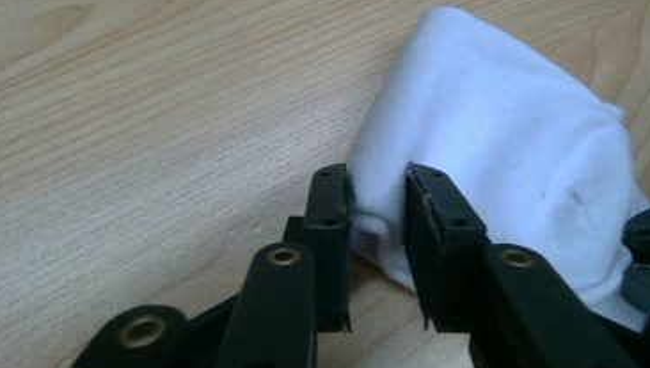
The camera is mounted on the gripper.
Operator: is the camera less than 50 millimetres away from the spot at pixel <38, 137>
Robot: No
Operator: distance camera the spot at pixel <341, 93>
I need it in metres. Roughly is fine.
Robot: About 0.14 metres
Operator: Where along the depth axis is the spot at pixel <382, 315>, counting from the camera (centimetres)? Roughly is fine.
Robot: About 11 centimetres
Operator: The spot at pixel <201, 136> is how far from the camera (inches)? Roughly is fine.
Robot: About 5 inches
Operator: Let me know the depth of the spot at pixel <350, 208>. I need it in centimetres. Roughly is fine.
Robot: About 9 centimetres
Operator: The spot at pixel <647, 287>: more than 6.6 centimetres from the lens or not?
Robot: Yes
